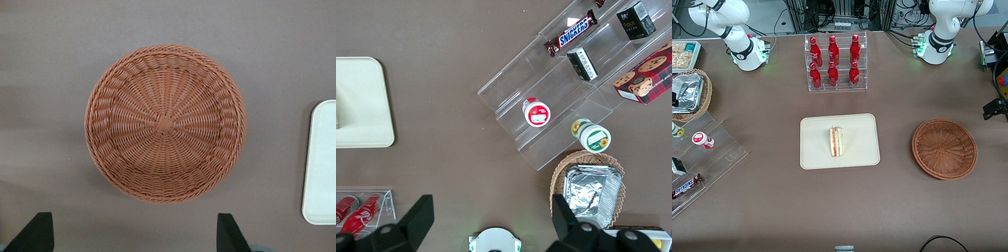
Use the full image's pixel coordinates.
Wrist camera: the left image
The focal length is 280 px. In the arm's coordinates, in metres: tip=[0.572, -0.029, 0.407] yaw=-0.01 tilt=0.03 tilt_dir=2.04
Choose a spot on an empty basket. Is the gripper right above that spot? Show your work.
Empty basket: pixel (165, 122)
Where the gripper would land: (153, 126)
Error right in the image: about 0.023 m
Error up in the image: about 0.006 m
Image right, in the arm's axes = (cos(yaw), sin(yaw)) = (cos(-0.01), sin(-0.01)) = (1.000, -0.010)
Image up, in the arm's axes = (-sin(yaw), cos(yaw)) = (0.010, 1.000)
Move = error right * image right + error up * image up = 0.023 * (1.000, -0.010) + 0.006 * (0.010, 1.000) = (0.023, 0.006) m
Target = tip + move = (0.572, -0.029) + (0.023, 0.006) = (0.595, -0.023) m
Length of the move = sqrt(0.023^2 + 0.006^2) = 0.024 m
Lined up (within 0.02 m)? 0.024 >= 0.02, so no
